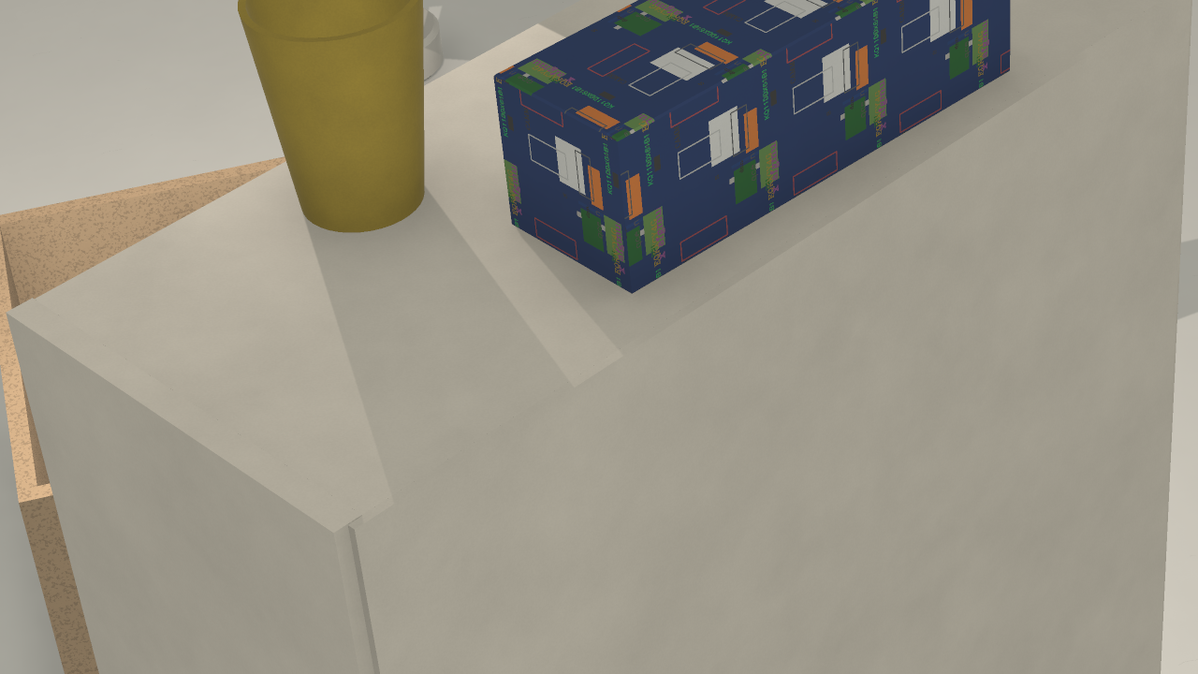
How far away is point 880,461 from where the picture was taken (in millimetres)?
1145

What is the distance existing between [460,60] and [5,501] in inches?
23.28

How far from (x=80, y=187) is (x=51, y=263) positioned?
1.085 feet

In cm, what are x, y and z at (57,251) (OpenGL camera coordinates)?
(-34.9, 5.5, -180.3)

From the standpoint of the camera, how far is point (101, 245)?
1.808 metres

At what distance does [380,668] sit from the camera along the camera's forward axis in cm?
97.2

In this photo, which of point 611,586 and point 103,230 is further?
point 103,230

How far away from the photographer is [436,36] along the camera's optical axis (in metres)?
2.207

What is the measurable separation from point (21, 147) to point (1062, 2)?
1.198 m

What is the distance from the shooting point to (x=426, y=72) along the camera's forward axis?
2.205 m

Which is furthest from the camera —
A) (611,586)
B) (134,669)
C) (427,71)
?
(427,71)

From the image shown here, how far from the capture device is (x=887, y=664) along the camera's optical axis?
121.3cm

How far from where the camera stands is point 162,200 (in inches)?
70.90

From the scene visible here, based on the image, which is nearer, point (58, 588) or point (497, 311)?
point (497, 311)

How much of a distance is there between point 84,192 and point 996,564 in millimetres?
1065

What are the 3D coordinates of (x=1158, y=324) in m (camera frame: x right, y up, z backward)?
(0.252, 0.006, -1.264)

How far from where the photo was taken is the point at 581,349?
100.4cm
